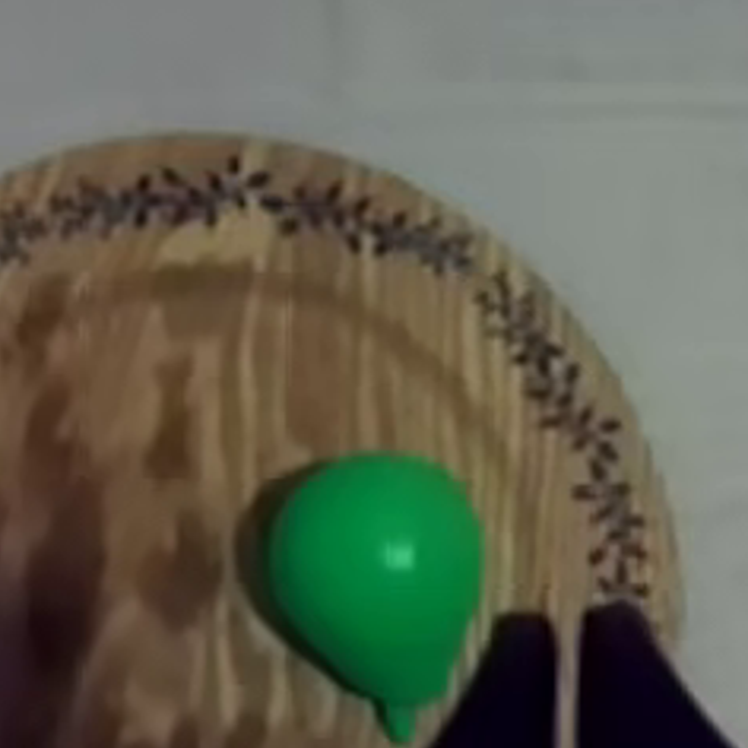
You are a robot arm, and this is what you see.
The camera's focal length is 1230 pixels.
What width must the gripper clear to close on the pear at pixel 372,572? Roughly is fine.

8cm

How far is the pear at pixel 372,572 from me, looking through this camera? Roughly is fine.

39cm

